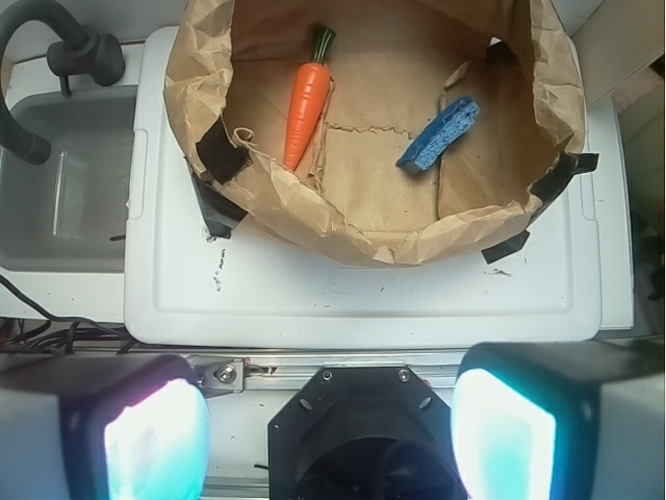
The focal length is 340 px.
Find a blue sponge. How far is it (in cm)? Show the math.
Position in the image: (440, 135)
Opposite edges: (405, 170), (473, 101)
Size in pixels = sqrt((473 - 405)**2 + (170 - 101)**2) = 97 px
Physical size ~ 7.4 cm
Depth = focal length * physical size / size in pixels = 340 * 7.4 / 97 = 25.9 cm
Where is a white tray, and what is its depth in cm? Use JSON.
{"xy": [364, 303], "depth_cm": 28.7}
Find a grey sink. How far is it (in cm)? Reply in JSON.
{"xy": [62, 198], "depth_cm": 32.0}
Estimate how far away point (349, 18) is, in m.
0.282
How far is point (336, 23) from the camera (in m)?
0.286
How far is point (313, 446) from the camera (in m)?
0.229
